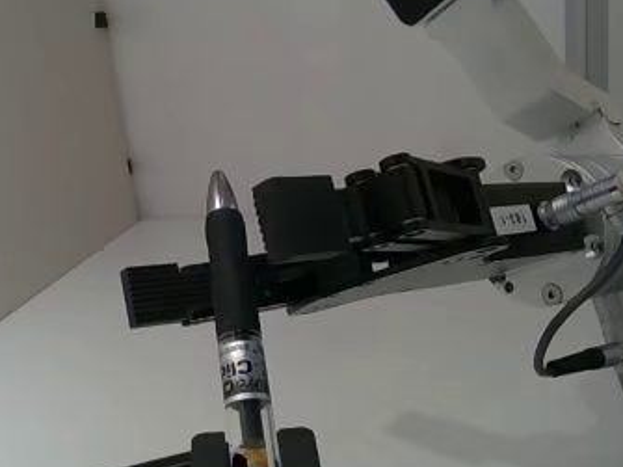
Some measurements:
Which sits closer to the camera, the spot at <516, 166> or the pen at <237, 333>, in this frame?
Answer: The pen at <237, 333>
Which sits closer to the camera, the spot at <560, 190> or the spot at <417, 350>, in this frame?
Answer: The spot at <560, 190>
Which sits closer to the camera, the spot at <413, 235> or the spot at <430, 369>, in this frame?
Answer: The spot at <413, 235>
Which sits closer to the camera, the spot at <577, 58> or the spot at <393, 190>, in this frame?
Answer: The spot at <393, 190>
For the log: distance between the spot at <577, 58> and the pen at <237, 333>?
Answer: About 709 mm
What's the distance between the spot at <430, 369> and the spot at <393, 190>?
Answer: About 378 mm
